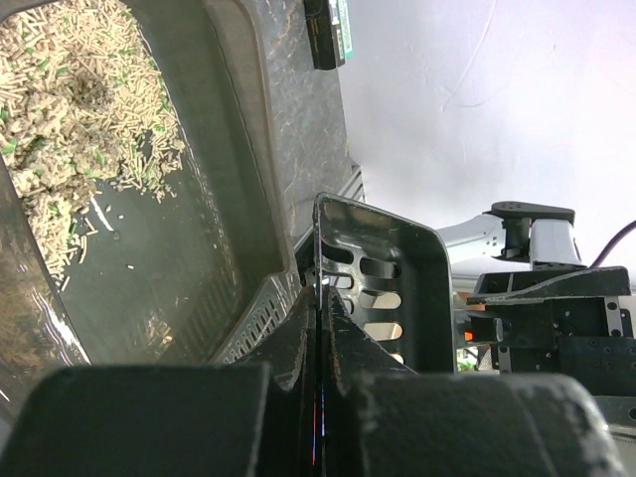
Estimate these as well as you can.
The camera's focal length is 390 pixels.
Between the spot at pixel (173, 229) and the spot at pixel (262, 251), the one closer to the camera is the spot at pixel (173, 229).
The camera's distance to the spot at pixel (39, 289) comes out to 16.5 centimetres.
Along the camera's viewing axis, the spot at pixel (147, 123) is 32.2 centimetres out.
